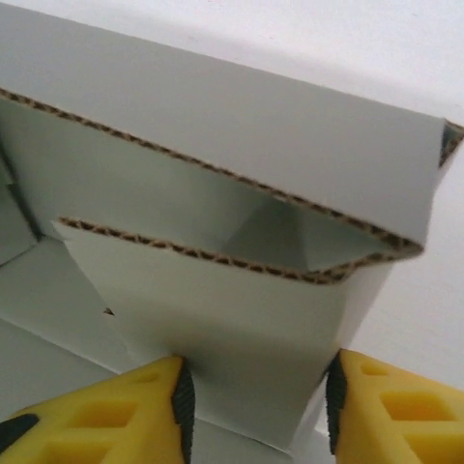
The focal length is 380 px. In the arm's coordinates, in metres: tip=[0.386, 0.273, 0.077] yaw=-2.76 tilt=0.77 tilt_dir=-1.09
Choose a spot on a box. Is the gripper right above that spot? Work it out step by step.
Box: pixel (235, 319)
Where the gripper would land: (260, 374)
Offset right in the picture ~ -0.002 m
Offset up in the picture ~ 0.011 m
Picture right, in the arm's axes = (cos(yaw), sin(yaw)) = (cos(-2.76), sin(-2.76)) = (-0.928, -0.372)
Picture up, in the arm's axes = (-sin(yaw), cos(yaw)) = (0.372, -0.928)
Move = offset right * picture right + offset up * picture up = -0.002 * (-0.928, -0.372) + 0.011 * (0.372, -0.928) = (0.006, -0.009) m
Target = tip + move = (0.386, 0.273) + (0.006, -0.009) = (0.392, 0.264) m
Length of the move = sqrt(0.006**2 + (-0.009)**2) = 0.011 m
Lined up (within 0.02 m)? 0.011 < 0.02, so yes
